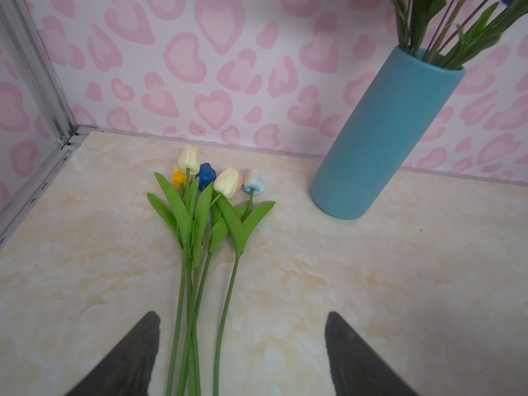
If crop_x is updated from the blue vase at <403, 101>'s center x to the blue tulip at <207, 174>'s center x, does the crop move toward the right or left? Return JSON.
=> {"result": "left"}
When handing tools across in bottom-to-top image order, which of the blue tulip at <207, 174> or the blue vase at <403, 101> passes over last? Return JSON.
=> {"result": "the blue vase"}
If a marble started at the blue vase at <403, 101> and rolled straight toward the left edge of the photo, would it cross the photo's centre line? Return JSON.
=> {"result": "yes"}
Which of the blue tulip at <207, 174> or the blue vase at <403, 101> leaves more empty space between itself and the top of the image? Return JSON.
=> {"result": "the blue tulip"}
